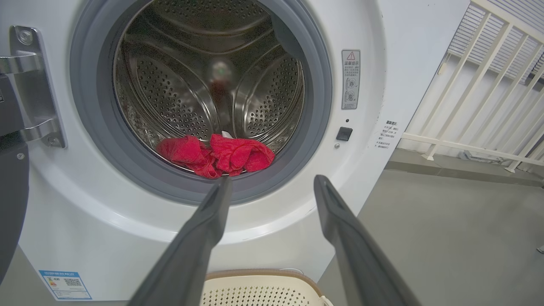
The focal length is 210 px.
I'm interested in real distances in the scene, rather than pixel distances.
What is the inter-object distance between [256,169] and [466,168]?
1.859 meters

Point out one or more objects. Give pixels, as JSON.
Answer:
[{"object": "door hinge bracket", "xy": [34, 85]}]

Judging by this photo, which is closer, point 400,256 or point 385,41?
point 385,41

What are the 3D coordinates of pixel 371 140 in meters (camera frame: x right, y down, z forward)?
(0.167, -0.039, 0.351)

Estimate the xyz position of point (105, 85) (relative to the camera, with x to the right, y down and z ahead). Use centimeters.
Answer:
(-24.6, -11.3, 29.2)

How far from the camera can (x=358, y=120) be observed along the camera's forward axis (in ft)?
1.153

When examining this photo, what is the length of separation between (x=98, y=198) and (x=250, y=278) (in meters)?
0.374

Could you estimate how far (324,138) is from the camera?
0.365m

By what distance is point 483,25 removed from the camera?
1077 millimetres

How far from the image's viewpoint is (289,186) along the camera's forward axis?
0.413 m

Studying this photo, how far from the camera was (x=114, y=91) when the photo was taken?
1.000 ft

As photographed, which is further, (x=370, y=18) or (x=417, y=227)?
(x=417, y=227)

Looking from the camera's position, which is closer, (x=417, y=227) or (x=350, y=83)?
(x=350, y=83)

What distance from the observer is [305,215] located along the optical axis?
1.403 feet

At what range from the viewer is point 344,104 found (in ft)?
1.103

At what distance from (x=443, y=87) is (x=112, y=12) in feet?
5.597

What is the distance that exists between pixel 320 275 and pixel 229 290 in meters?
0.251

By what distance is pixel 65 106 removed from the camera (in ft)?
0.914
